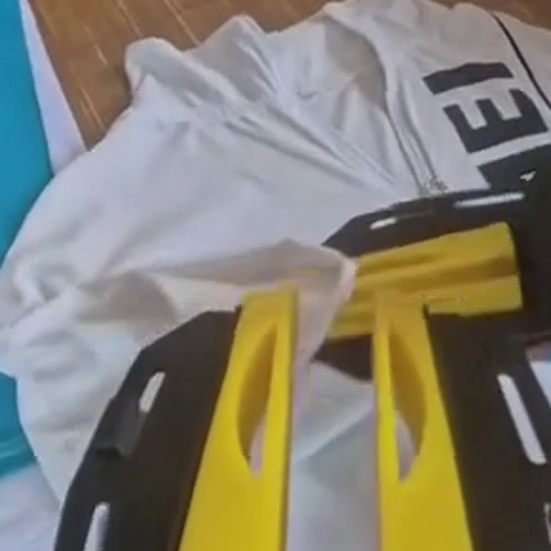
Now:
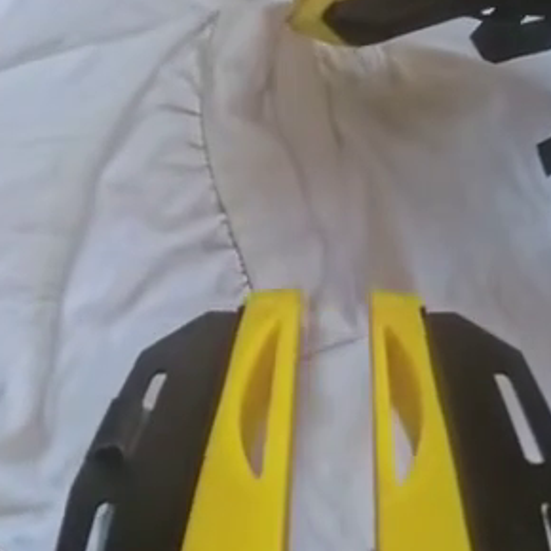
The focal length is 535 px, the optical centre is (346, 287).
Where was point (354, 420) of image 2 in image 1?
hidden
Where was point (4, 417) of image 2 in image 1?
hidden
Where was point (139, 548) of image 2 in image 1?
on the gripper
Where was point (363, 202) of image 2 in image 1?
hidden
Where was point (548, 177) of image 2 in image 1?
out of view
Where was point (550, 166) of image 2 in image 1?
out of view
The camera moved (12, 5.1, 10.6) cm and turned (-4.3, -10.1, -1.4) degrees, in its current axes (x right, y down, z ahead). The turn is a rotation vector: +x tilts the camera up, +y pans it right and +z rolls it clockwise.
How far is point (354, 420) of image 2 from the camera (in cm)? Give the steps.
Same point in image 1: hidden, so can't triangulate
Depth by eye ≈ 19.1 cm
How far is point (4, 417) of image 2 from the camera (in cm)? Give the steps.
Same point in image 1: hidden, so can't triangulate
Depth by eye ≈ 19.7 cm
